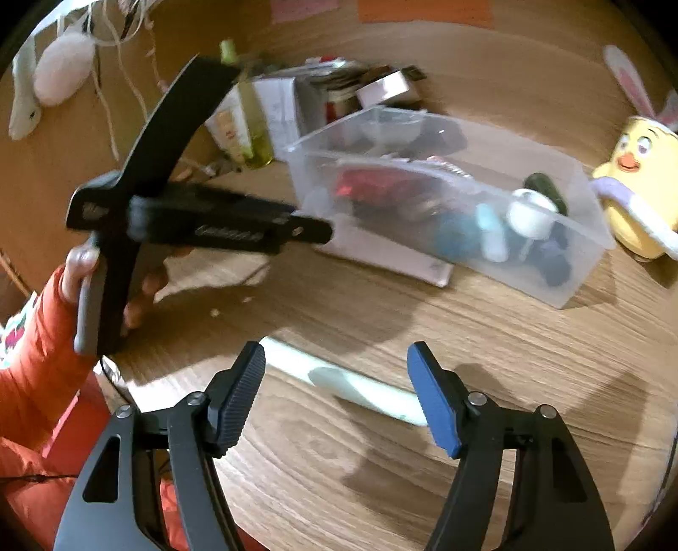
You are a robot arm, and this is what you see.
<question>I want to know how far the pale green-white tube located at <348, 384> is from the camera. (Unit: centimetres) Return JSON.</question>
<answer>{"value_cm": 13.2}</answer>
<question>Which is farther away in this picture, the spot at <337, 133> or the spot at <509, 257>? Return JSON.</question>
<answer>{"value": "spot at <337, 133>"}</answer>
<question>When you look at this picture and think about how far things are from the camera, which would you say is nearer, the spot at <266, 423> or the spot at <539, 146>? Return JSON.</question>
<answer>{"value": "spot at <266, 423>"}</answer>
<question>Is it the case that the spot at <202, 386> lies farther from the camera than the spot at <473, 144>? Return JSON.</question>
<answer>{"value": false}</answer>
<question>Find the distance between the spot at <384, 276> and the camera. (Unit: centimetres) Return JSON.</question>
<answer>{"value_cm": 19.6}</answer>
<question>Taking depth into account, what's the distance between the spot at <509, 257> and the pale green-white tube located at <348, 384>, in centimetres? Return JSON.</question>
<answer>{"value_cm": 13.8}</answer>
